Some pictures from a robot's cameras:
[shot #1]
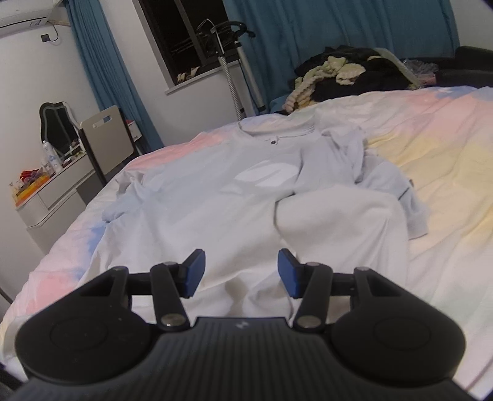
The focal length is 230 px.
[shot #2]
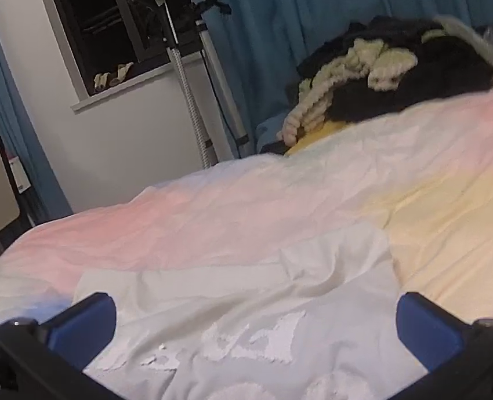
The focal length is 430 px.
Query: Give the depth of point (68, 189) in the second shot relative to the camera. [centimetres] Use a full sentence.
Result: In camera coordinates, point (68, 189) in the second shot has a depth of 201.5 cm.
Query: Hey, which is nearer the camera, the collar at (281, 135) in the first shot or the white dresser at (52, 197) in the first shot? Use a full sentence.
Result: Between the white dresser at (52, 197) in the first shot and the collar at (281, 135) in the first shot, the nearer to the camera turns out to be the collar.
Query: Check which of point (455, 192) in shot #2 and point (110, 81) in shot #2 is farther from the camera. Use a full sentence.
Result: Out of point (455, 192) in shot #2 and point (110, 81) in shot #2, the one further from the camera is point (110, 81) in shot #2.
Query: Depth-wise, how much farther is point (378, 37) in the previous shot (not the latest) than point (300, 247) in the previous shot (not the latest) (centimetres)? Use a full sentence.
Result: Seen from the camera, point (378, 37) in the previous shot (not the latest) lies further off than point (300, 247) in the previous shot (not the latest) by about 83.8 cm.
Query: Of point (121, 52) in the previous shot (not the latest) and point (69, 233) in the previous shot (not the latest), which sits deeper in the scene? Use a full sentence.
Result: Between point (121, 52) in the previous shot (not the latest) and point (69, 233) in the previous shot (not the latest), the one lying at greater depth is point (121, 52) in the previous shot (not the latest).
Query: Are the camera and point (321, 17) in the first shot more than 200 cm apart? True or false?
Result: False
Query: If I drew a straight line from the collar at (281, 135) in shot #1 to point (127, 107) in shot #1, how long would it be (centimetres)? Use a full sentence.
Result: Point (127, 107) in shot #1 lies at a distance from the collar at (281, 135) in shot #1 of about 172.7 cm.
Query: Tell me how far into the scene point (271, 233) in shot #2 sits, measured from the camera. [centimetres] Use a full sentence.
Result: The distance between the camera and point (271, 233) in shot #2 comes out to 51.4 cm.
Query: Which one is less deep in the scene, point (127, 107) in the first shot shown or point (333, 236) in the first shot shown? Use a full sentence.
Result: Between point (127, 107) in the first shot shown and point (333, 236) in the first shot shown, the one closer to the camera is point (333, 236) in the first shot shown.
